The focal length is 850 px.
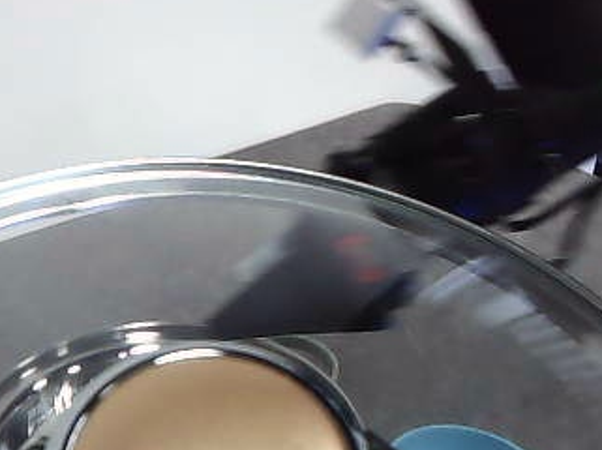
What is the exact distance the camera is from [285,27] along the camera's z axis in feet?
3.703

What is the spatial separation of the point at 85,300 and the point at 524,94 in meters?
0.244

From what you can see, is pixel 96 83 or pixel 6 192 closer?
pixel 6 192

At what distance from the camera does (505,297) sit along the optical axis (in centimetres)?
21.6

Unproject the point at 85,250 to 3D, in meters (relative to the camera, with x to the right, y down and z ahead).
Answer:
(-0.055, 0.006, 0.213)

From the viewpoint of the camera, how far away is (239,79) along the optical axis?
111.4cm

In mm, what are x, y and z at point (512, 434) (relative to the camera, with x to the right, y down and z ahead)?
(155, 155, 641)

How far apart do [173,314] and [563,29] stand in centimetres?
23.0

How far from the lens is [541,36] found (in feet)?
1.224

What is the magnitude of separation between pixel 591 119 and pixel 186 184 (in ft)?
0.707

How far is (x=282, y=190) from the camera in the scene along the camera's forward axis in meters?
0.229

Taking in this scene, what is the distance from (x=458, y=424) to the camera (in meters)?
0.642

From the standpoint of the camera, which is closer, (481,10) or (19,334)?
(19,334)

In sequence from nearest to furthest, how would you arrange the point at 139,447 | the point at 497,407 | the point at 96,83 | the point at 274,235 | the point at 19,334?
the point at 139,447 < the point at 19,334 < the point at 274,235 < the point at 497,407 < the point at 96,83

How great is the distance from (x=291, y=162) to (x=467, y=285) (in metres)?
0.916

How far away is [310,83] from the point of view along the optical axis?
1210 mm

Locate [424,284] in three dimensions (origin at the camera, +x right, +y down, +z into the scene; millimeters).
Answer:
(32, 16, 227)

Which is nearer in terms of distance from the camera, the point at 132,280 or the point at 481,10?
the point at 132,280

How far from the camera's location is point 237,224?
0.740 feet

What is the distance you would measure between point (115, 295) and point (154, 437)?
112mm

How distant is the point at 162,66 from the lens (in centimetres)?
102.0

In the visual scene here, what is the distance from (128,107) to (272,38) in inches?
8.79

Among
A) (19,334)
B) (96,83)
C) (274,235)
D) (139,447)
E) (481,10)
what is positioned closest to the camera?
(139,447)
